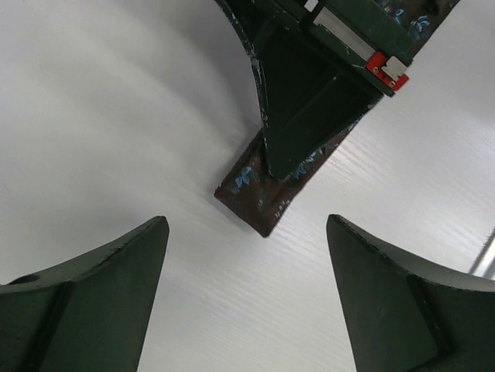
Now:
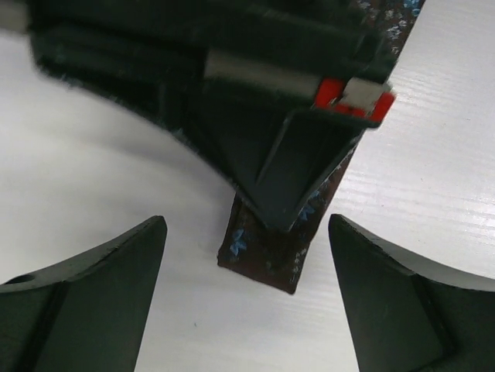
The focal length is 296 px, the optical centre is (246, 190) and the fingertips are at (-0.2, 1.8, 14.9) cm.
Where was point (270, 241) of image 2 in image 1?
[267, 184]
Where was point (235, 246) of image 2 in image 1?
[240, 180]
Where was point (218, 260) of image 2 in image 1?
[220, 188]
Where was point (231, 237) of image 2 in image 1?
[240, 171]
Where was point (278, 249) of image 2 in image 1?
[271, 193]
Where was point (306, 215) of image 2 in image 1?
[299, 174]
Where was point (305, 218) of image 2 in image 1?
[297, 177]
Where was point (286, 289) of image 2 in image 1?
[261, 232]
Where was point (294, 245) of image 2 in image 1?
[283, 193]
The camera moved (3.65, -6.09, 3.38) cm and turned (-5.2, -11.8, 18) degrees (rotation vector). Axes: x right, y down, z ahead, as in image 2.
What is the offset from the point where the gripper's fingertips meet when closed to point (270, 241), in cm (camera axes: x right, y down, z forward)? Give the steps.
Match in image 1: (267, 184)
Lens distortion: small
With the camera's turn undone = (267, 184) rotated by (5.2, 11.8, -18) degrees = (322, 140)
Disparity in y = 140 − 241 = -101 px
Pixels from centre = 140 − 190 = -50 px
Depth = (focal length × move down − pixels from centre × move ahead) ÷ disparity = (296 × (-6.09) − (-50) × 3.38) ÷ (-101) = (-1802.64 − (-169)) ÷ (-101) = -1633.64 ÷ (-101) = 16.2 cm
Right of the camera = (x − centre x) × depth ÷ focal length = (270 − 246) × 16.2 ÷ 296 = 1.3 cm
Down from the camera = (y − centre y) × depth ÷ focal length = (241 − 190) × 16.2 ÷ 296 = 2.8 cm
Offset = (right, down, depth) − fingertips = (1.3, 2.8, 16.2) − (-0.2, 1.8, 14.9) = (1.5, 1.0, 1.3) cm
Between the fingers? maybe
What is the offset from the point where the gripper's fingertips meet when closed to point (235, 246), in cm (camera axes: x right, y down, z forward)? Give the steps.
Match in image 1: (240, 180)
Lens distortion: small
With the camera's turn undone = (240, 180) rotated by (5.2, 11.8, -18) degrees = (294, 146)
Disparity in y = 146 − 246 = -100 px
Pixels from centre = 146 − 190 = -44 px
Depth = (focal length × move down − pixels from centre × move ahead) ÷ disparity = (296 × (-6.09) − (-44) × 3.38) ÷ (-100) = (-1802.64 − (-148.72)) ÷ (-100) = -1653.92 ÷ (-100) = 16.5 cm
Right of the camera = (x − centre x) × depth ÷ focal length = (235 − 246) × 16.5 ÷ 296 = -0.6 cm
Down from the camera = (y − centre y) × depth ÷ focal length = (246 − 190) × 16.5 ÷ 296 = 3.1 cm
Offset = (right, down, depth) − fingertips = (-0.6, 3.1, 16.5) − (-0.2, 1.8, 14.9) = (-0.4, 1.3, 1.6) cm
Between the fingers? no
